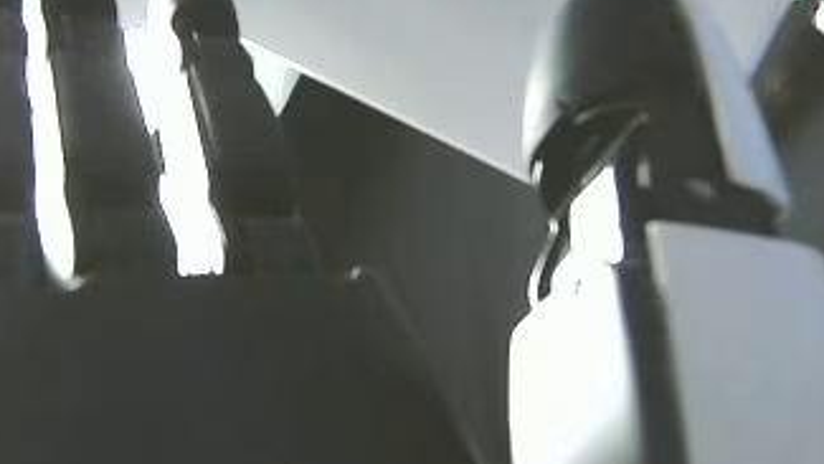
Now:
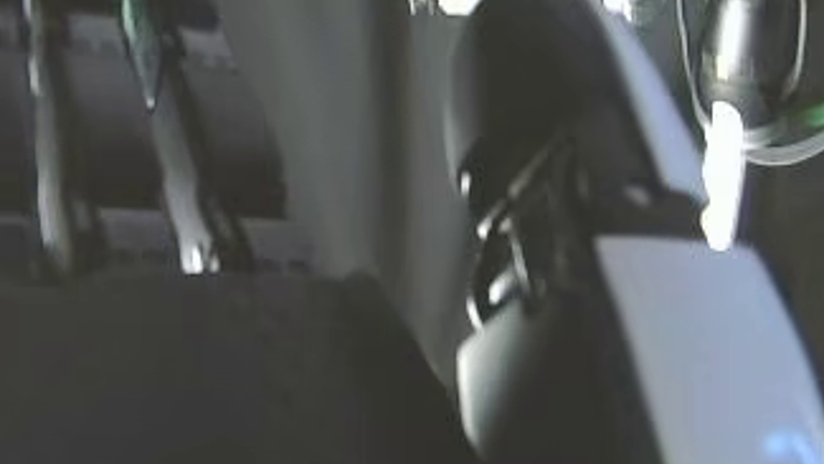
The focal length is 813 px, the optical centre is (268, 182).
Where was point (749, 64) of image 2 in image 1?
out of view
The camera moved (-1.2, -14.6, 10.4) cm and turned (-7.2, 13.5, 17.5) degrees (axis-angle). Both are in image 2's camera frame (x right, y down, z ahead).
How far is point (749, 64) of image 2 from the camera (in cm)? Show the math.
Same point in image 1: out of view, so can't triangulate
Depth by eye ≈ 44.9 cm
